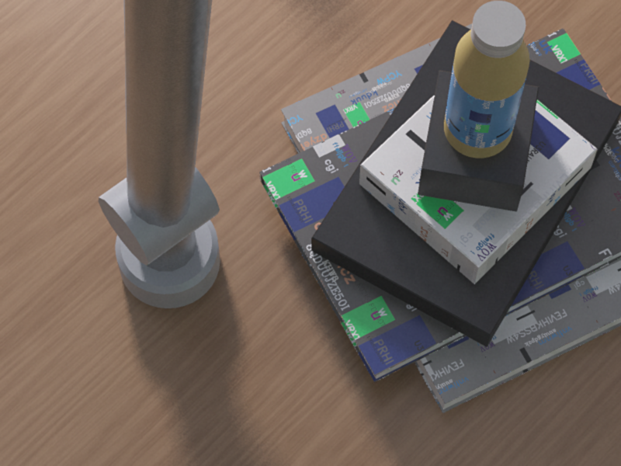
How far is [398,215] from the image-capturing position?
1.154 meters

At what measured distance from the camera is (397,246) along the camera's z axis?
115.0 cm

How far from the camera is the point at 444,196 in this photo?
1125 millimetres

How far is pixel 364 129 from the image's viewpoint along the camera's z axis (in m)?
1.211

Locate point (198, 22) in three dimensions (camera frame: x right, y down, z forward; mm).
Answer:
(-52, -97, 801)

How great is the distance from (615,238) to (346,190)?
18.6 cm

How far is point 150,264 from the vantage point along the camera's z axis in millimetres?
1165

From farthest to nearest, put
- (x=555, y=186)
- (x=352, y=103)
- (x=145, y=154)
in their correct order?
1. (x=352, y=103)
2. (x=555, y=186)
3. (x=145, y=154)

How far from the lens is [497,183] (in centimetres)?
109.3

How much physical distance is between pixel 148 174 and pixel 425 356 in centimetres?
26.2

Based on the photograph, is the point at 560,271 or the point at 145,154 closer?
the point at 145,154

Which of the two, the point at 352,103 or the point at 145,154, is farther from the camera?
the point at 352,103

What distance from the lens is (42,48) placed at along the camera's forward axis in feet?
4.191

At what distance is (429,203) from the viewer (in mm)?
1129

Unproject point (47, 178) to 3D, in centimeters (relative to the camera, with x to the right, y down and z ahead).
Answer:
(-18.7, -3.9, 123.6)

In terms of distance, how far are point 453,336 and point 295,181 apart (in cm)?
15.3

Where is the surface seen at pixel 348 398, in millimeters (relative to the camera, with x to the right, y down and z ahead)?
(25, 112, 1173)

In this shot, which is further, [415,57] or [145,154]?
[415,57]

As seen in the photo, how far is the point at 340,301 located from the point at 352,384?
0.059 m

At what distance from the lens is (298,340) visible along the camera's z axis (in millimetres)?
1189

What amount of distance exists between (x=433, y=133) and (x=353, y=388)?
0.189 m

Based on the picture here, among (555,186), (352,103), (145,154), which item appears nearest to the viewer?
(145,154)

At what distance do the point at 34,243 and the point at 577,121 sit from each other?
1.263 feet
